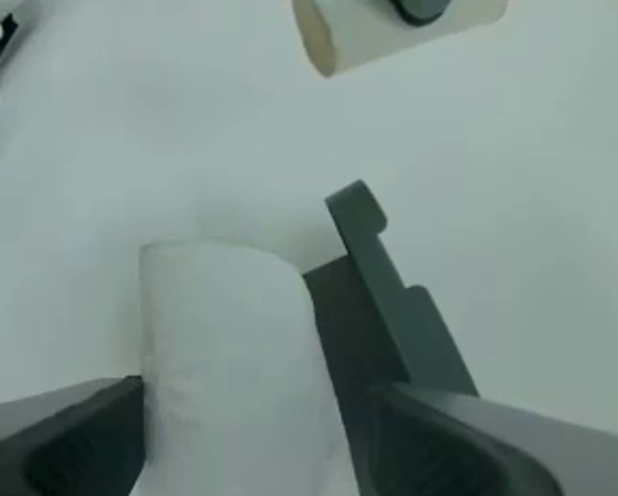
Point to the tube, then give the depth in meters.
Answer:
(357, 28), 0.114 meters

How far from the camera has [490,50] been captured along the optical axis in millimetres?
270

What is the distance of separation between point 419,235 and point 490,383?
0.11 meters

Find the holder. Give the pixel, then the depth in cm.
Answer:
(389,293), 12.5 cm

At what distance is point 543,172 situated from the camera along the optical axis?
0.22 m

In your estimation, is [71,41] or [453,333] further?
[71,41]

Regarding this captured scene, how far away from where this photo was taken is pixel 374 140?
270mm

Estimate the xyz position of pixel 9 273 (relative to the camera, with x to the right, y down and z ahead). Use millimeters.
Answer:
(-418, 45, 344)

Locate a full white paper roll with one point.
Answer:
[230, 402]

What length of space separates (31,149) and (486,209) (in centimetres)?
69.9

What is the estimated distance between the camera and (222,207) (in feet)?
0.95

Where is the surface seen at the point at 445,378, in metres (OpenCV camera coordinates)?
(0.052, 0.049, 0.117)

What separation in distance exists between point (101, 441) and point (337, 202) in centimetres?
12.4

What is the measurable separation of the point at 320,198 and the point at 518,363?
0.603 feet

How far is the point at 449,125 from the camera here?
0.838 feet

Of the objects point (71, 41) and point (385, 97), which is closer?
point (385, 97)

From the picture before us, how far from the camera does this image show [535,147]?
22.8 centimetres

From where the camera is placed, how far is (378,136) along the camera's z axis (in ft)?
0.89

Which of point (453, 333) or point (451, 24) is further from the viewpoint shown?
point (453, 333)

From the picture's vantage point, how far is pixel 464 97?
0.855ft
